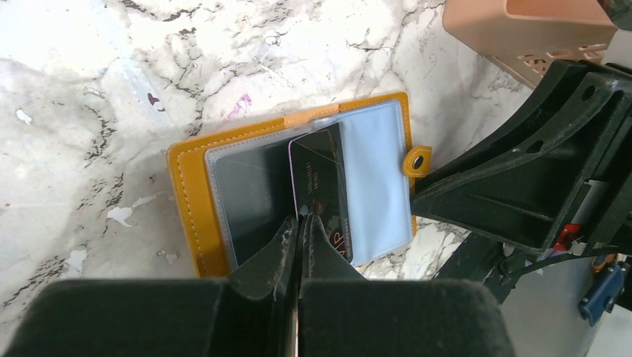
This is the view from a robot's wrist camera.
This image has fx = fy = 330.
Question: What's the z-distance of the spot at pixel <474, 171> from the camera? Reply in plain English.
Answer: It's roughly 7.5 inches from the lens.

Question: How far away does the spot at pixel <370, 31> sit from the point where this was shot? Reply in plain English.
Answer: Looks like 7.5 inches.

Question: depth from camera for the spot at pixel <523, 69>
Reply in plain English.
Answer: The depth is 11.3 inches.

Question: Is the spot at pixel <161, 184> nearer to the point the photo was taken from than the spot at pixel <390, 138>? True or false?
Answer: true

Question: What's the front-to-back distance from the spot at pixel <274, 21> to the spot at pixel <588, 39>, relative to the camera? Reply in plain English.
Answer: It's 2.4 inches deeper.

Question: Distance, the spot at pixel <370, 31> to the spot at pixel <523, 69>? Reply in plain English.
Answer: Roughly 7.2 inches.

